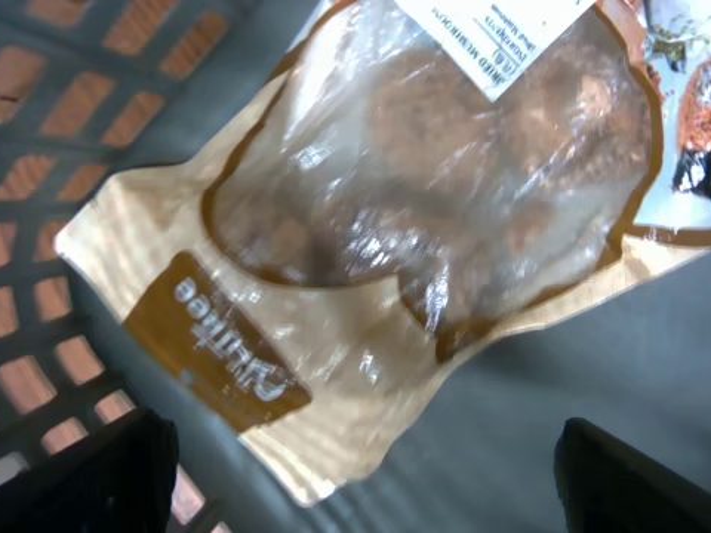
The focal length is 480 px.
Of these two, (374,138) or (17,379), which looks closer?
(374,138)

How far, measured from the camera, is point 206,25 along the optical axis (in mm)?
156

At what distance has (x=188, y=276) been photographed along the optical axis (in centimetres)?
16.8

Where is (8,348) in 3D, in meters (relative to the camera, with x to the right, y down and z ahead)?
(-0.131, 0.031, 0.181)

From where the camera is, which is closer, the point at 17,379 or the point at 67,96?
the point at 67,96

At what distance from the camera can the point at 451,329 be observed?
0.154 meters

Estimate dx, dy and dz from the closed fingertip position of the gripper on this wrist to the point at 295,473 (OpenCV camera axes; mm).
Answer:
(-26, 55, 111)

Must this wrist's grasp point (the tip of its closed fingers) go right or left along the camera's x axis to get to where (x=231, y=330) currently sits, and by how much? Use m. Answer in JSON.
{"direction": "left", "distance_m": 0.043}

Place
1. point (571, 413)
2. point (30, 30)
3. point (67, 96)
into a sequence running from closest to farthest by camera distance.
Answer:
point (30, 30) → point (67, 96) → point (571, 413)

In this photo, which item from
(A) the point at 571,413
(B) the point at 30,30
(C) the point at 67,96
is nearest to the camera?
(B) the point at 30,30

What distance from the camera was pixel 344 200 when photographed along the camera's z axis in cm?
15.8

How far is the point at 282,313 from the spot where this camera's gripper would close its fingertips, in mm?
74

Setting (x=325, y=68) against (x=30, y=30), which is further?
(x=325, y=68)

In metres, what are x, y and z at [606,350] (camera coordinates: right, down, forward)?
(0.086, 0.029, 0.164)

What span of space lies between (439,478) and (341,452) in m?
0.041

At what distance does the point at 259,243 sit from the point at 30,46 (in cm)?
8.2

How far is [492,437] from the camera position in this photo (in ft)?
0.593

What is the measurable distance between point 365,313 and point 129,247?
95mm

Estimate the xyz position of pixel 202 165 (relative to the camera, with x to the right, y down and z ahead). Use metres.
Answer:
(-0.059, -0.039, 0.185)

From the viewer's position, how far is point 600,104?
13.0 cm

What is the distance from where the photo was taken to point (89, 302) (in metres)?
0.207

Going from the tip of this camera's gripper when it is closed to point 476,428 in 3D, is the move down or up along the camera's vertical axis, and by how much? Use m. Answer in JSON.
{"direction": "down", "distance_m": 0.028}

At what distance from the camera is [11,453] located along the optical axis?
16.4cm

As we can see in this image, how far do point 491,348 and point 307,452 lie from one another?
83 millimetres

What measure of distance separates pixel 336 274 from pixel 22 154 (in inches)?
4.24

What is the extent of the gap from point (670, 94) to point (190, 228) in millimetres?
150

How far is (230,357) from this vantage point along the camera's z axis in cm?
17.5
